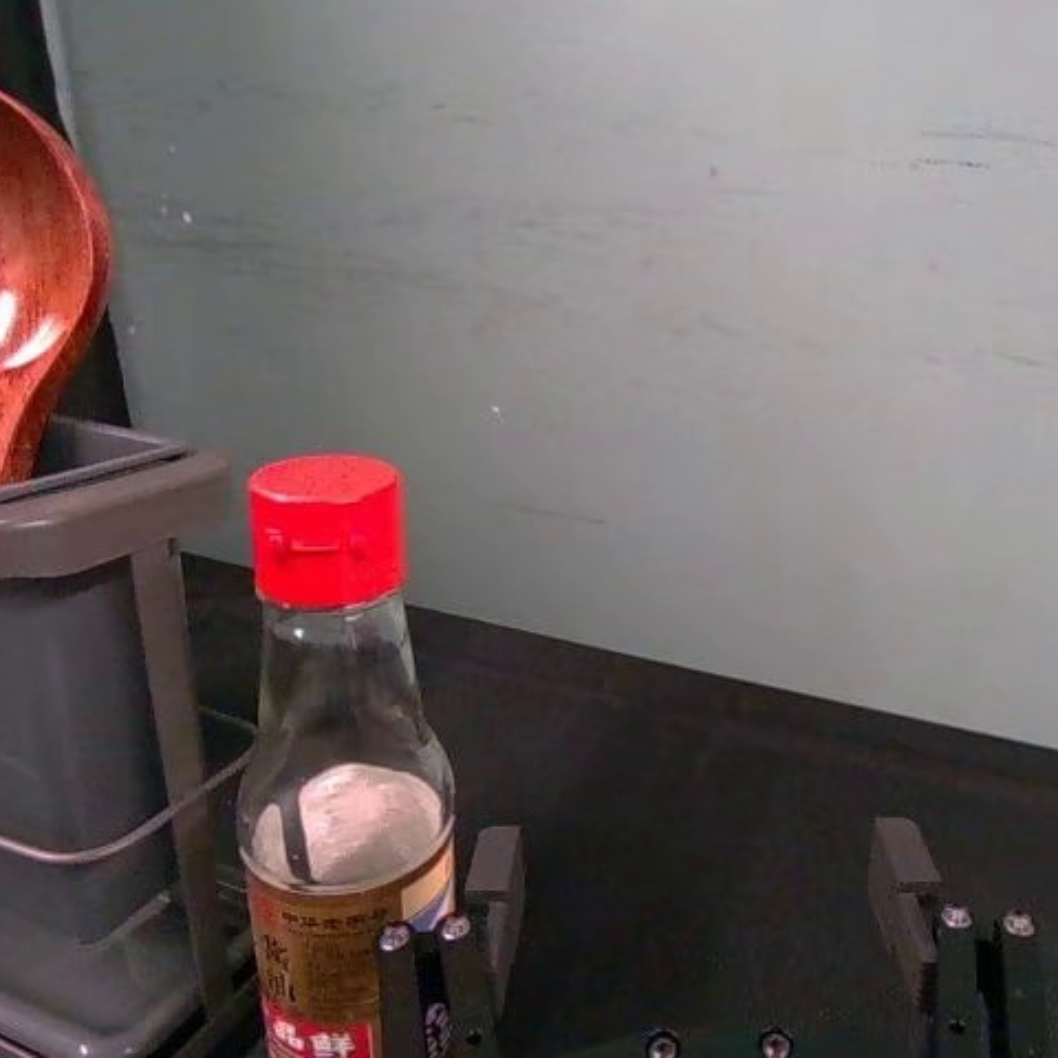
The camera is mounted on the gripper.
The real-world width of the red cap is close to 0.028 meters.
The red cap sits 0.161 meters from the camera.
